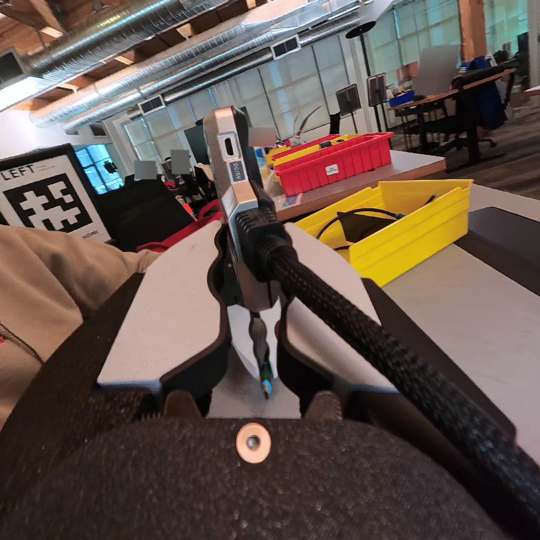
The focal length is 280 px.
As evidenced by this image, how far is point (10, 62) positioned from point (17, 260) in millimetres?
4376

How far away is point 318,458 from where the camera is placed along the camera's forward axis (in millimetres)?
51

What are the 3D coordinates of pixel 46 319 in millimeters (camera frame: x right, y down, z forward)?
(-288, 61, 358)

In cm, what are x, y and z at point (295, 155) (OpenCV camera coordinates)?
(13.3, -62.4, 148.6)

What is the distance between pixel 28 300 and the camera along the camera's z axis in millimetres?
349

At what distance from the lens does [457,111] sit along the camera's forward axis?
3.155 meters

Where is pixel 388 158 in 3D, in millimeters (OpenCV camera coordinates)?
(415, -397, 995)

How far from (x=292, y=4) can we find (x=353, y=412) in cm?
635.8

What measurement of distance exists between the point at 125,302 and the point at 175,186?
4635 mm

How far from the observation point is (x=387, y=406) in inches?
2.51

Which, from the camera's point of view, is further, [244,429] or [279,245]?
[279,245]

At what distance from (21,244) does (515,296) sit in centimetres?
66.2

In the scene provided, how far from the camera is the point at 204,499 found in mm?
46

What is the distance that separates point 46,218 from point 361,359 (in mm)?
905

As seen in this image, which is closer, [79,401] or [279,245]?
[79,401]

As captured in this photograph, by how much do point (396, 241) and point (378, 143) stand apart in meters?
0.656

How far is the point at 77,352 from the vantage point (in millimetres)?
68

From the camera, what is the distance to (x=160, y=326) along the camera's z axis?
2.97 inches

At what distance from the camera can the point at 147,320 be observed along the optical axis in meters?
0.077

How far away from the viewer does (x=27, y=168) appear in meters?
0.669
